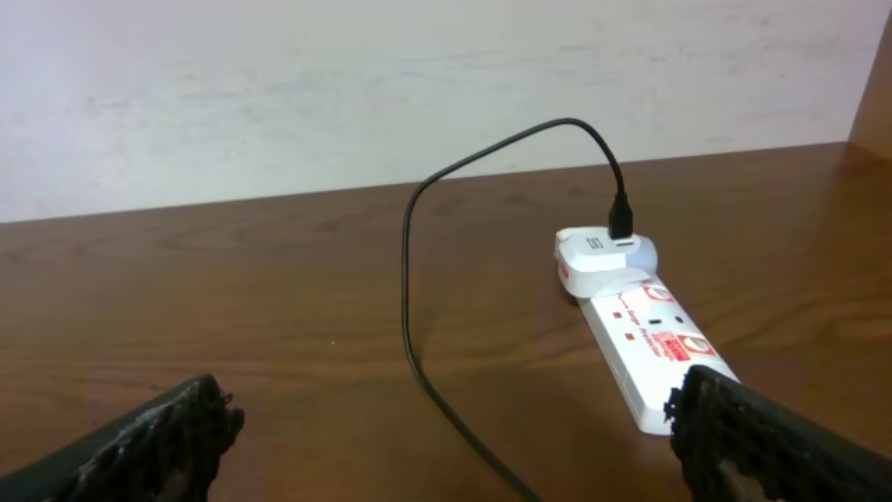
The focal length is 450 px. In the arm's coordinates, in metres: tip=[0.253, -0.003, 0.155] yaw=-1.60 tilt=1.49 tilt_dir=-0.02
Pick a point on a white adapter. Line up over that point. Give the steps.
White adapter: pixel (651, 340)
Where the gripper would land: below the image
Error right in the image ≈ 0.121 m
Error up in the image ≈ 0.161 m
Image right, in the arm's axes = (cos(yaw), sin(yaw)) = (cos(-1.60), sin(-1.60)) = (-0.029, -1.000)
Image up, in the arm's axes = (-sin(yaw), cos(yaw)) = (1.000, -0.029)
Move = error right × image right + error up × image up = 0.121 × (-0.029, -1.000) + 0.161 × (1.000, -0.029) = (0.157, -0.126) m
New position = tip + move = (0.253, -0.003) + (0.157, -0.126) = (0.410, -0.129) m
Distance to move = √(0.157² + (-0.126)²) = 0.201 m
Already lined up (within 0.02 m)? 0.201 ≥ 0.02, so no
